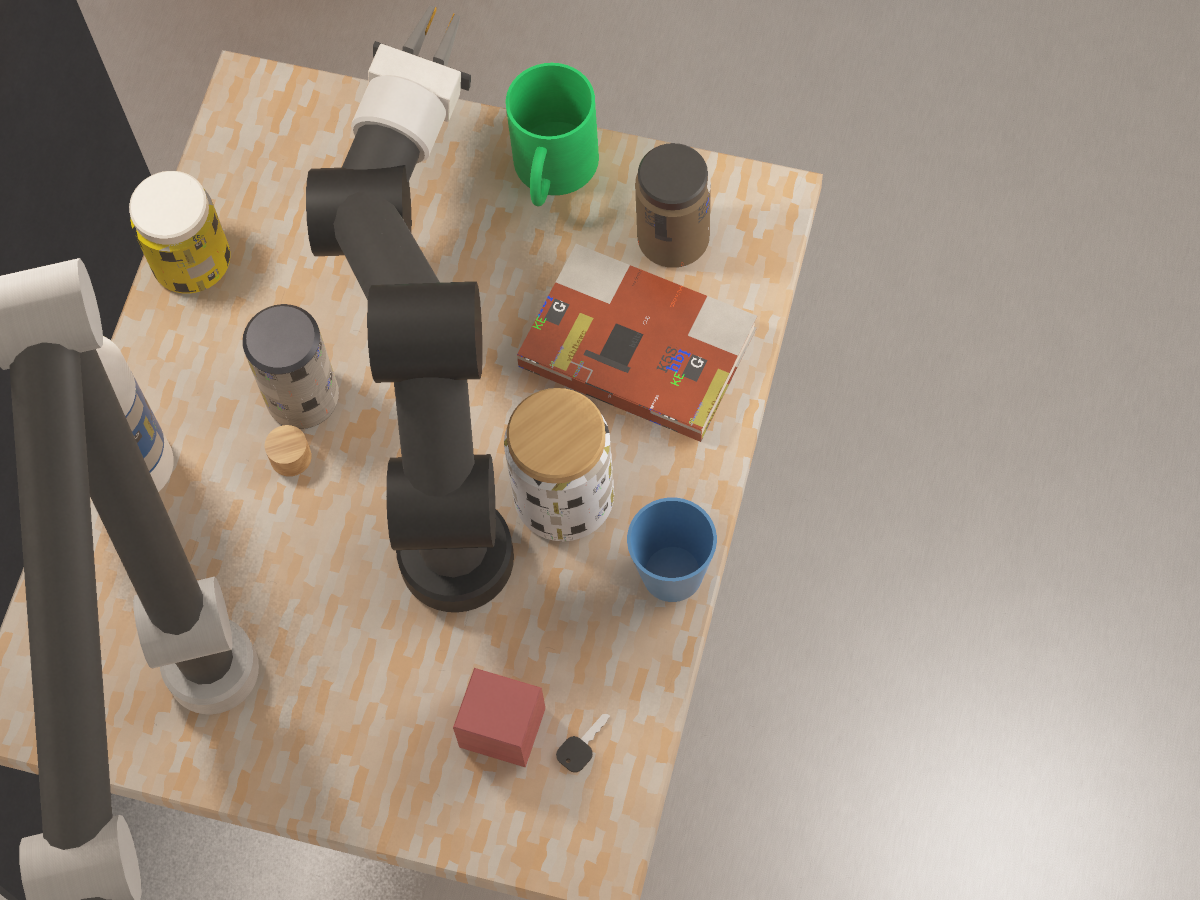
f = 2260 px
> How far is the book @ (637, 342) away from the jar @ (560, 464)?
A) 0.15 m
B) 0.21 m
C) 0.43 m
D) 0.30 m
B
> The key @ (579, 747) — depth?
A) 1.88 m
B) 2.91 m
A
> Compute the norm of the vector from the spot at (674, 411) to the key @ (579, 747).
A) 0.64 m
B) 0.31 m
B
